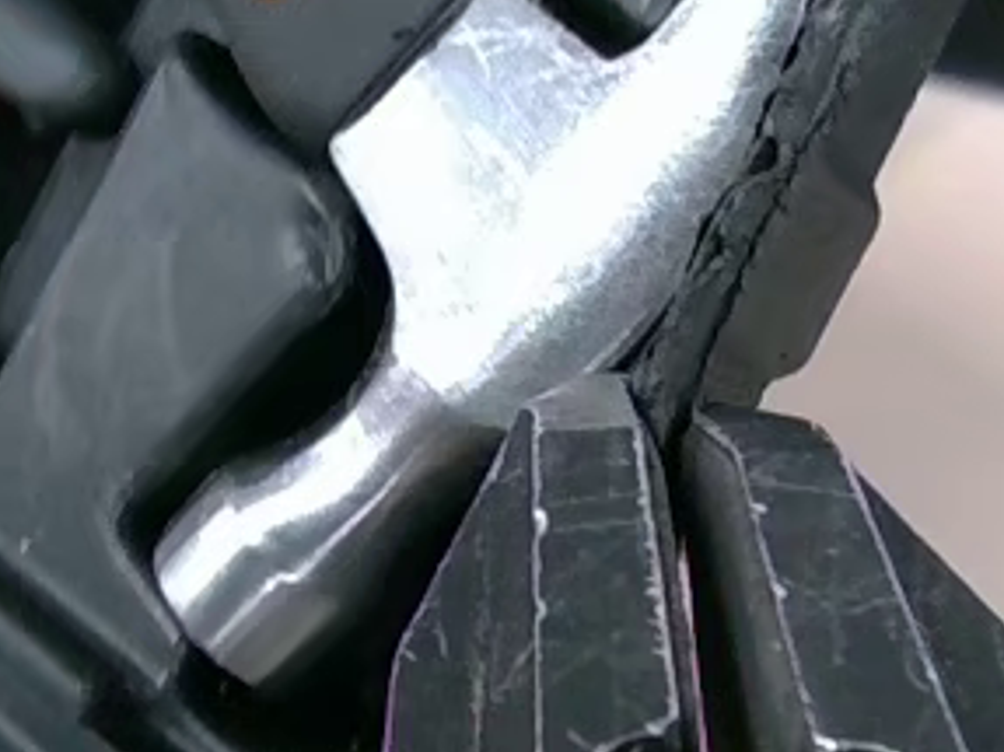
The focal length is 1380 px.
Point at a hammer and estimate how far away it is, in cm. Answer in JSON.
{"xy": [554, 285], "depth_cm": 9.1}
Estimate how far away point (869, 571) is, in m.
0.064
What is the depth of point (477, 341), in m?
0.093
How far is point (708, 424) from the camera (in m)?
0.082
